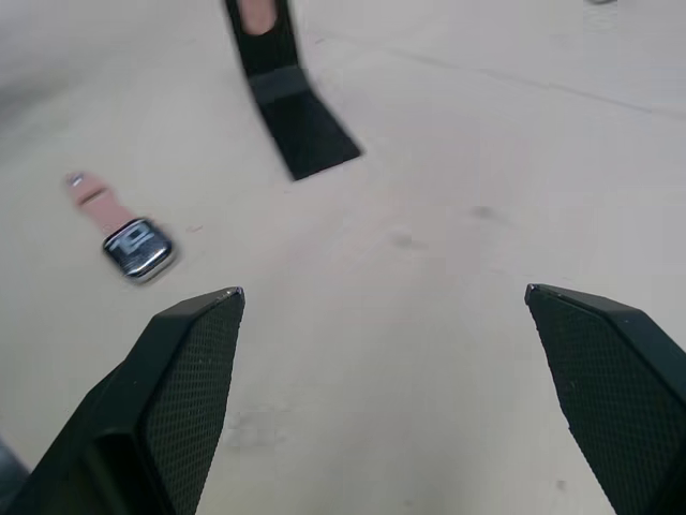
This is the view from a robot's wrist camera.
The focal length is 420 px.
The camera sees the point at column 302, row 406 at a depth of 16.5 cm.
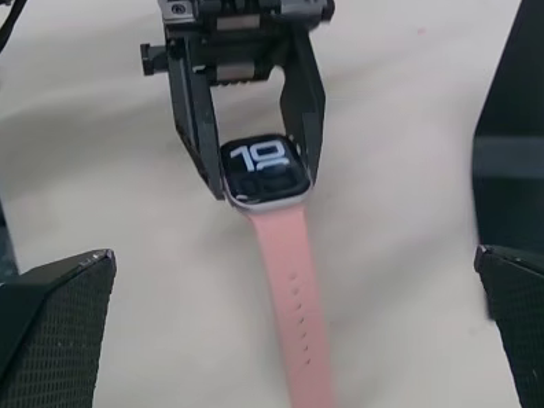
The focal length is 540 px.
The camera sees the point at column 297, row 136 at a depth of 23.4 cm.
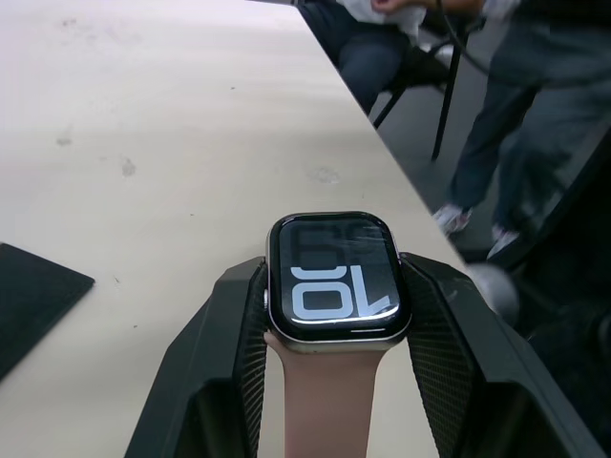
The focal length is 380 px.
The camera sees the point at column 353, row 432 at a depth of 9.6 cm.
